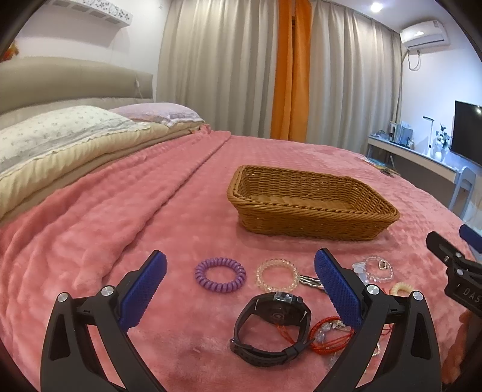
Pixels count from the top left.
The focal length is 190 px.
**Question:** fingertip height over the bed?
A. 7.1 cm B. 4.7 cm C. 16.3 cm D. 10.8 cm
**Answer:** A

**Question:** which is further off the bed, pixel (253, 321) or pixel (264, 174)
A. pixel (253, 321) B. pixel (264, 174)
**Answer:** B

